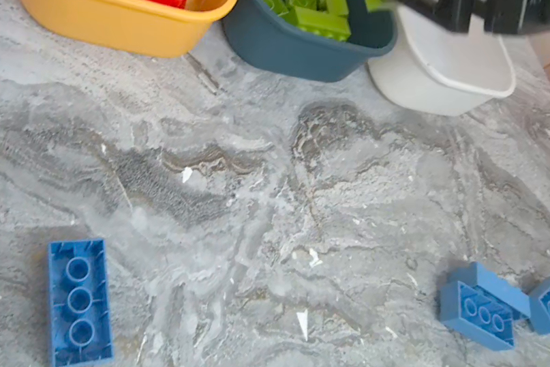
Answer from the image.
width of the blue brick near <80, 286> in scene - 3.1 cm.
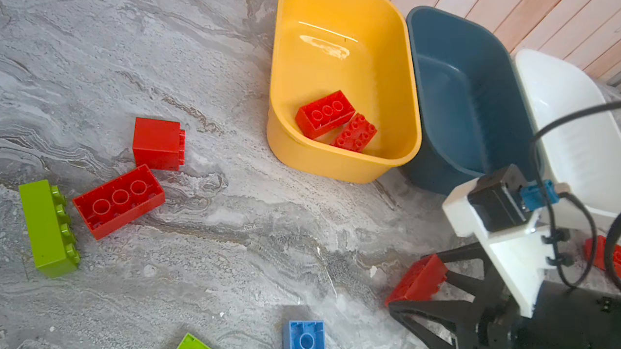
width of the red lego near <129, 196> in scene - 3.7 cm.
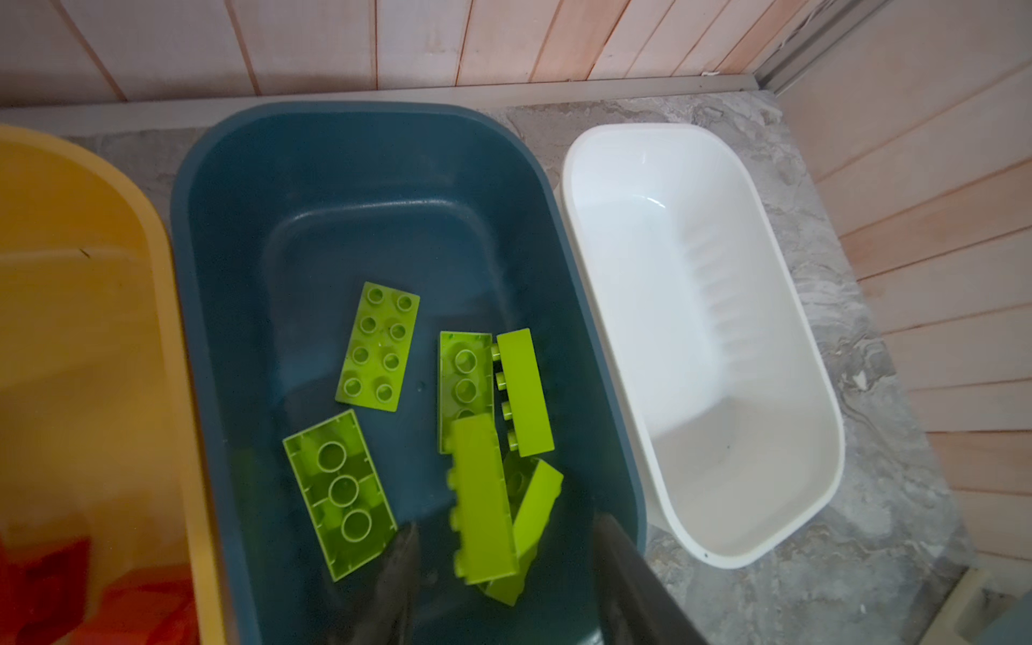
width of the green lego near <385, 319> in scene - 3.1 cm.
